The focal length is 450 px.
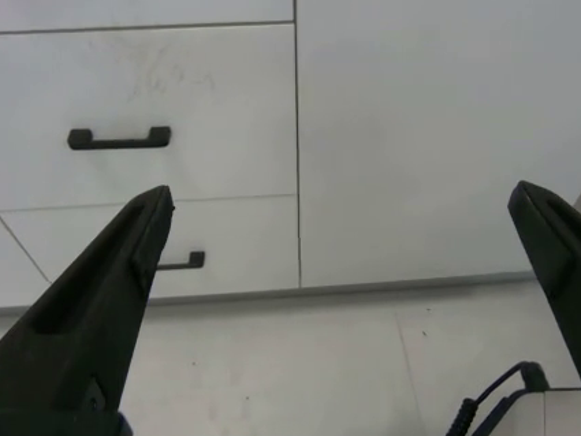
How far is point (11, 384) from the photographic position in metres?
0.071

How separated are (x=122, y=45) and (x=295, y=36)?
0.157 meters

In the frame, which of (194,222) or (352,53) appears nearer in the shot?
(352,53)

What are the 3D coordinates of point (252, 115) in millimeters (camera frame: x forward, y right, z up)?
(471, -39, 106)

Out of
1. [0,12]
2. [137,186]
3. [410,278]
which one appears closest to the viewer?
[0,12]

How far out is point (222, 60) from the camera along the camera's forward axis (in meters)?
0.426

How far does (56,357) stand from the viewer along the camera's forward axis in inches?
2.95

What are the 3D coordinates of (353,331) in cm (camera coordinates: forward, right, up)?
(76.1, 10.8, -19.5)

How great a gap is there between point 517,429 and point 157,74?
68.3 cm

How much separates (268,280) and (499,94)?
404 mm

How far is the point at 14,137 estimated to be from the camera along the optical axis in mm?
483

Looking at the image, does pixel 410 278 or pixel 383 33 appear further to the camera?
pixel 410 278

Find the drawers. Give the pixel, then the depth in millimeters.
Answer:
(151, 85), 442 millimeters

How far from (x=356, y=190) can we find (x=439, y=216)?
0.133 metres

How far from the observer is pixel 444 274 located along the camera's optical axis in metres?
0.705

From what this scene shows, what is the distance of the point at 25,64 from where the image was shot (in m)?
0.426

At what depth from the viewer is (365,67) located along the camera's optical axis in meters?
0.437

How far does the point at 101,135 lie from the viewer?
48.3cm
